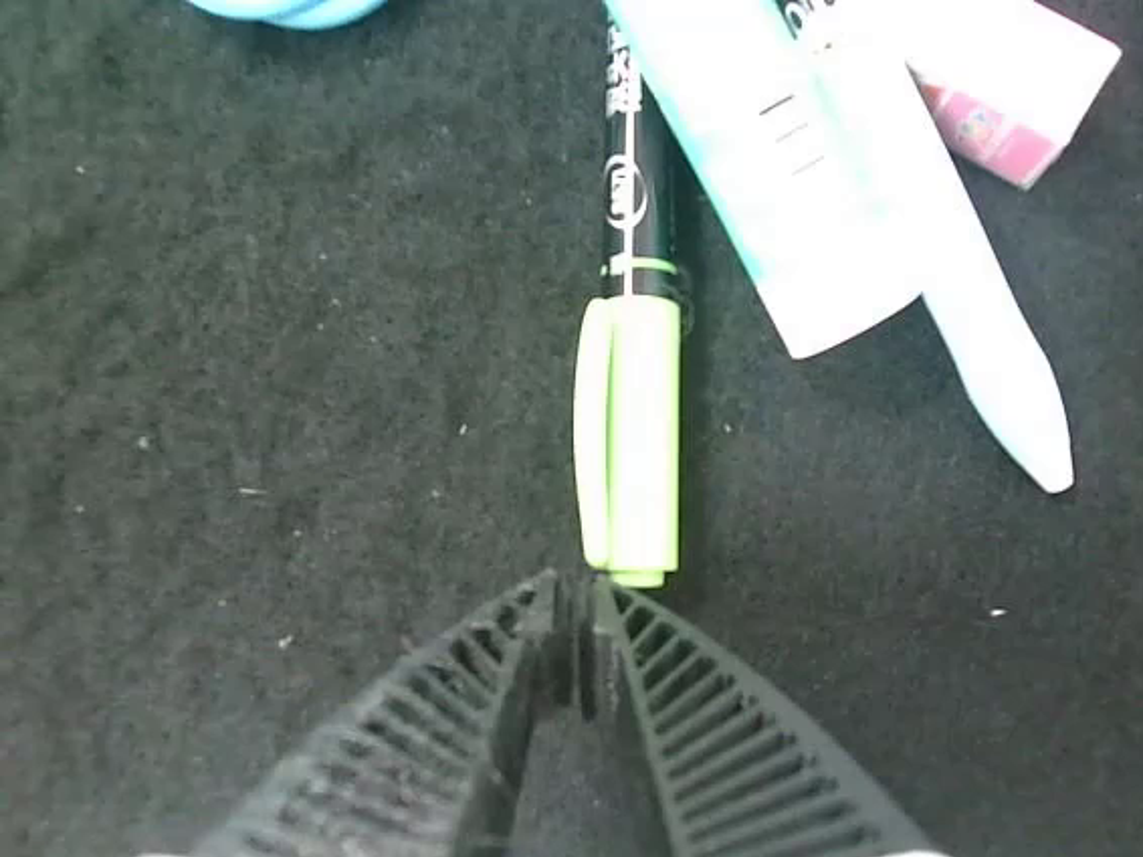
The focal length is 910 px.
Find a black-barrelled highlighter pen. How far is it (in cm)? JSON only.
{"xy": [631, 435], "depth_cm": 13.2}
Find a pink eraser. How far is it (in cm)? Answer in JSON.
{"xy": [1016, 83], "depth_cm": 12.9}
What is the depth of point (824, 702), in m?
0.136
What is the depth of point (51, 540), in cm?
14.6
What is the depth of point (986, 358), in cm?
12.6
